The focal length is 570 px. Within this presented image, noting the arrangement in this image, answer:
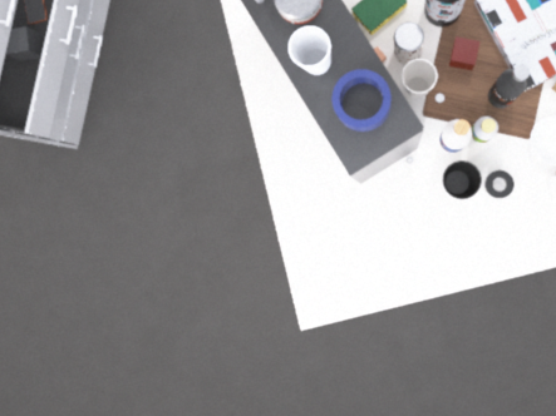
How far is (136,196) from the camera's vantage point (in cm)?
244.2

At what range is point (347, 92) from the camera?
3.368 feet

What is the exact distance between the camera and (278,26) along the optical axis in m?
1.054

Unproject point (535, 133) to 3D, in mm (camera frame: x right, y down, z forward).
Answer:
(584, -168, 1233)

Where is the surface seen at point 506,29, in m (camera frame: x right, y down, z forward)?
(0.519, -0.408, 1.229)

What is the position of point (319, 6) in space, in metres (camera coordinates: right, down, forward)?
(0.075, -0.365, 1.018)

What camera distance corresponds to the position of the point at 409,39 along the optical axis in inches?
46.84

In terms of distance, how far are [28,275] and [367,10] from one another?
1878 millimetres

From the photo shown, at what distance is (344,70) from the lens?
3.372 ft

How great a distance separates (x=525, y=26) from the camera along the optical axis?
122.1cm

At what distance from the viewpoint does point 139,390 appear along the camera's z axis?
2.430m

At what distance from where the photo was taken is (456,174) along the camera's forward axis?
1281 millimetres

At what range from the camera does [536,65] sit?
1215mm
